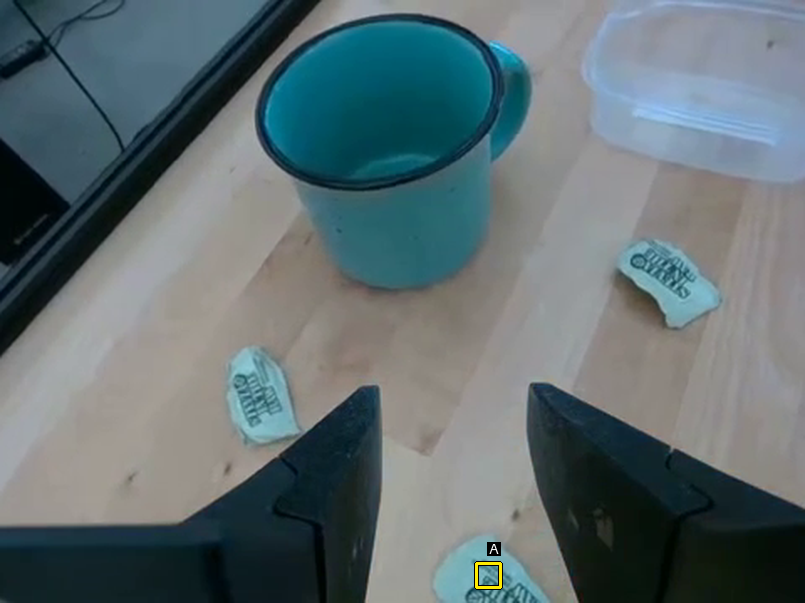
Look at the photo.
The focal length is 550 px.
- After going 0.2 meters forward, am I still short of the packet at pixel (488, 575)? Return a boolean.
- false
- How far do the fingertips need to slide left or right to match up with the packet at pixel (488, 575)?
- right by 0.026 meters
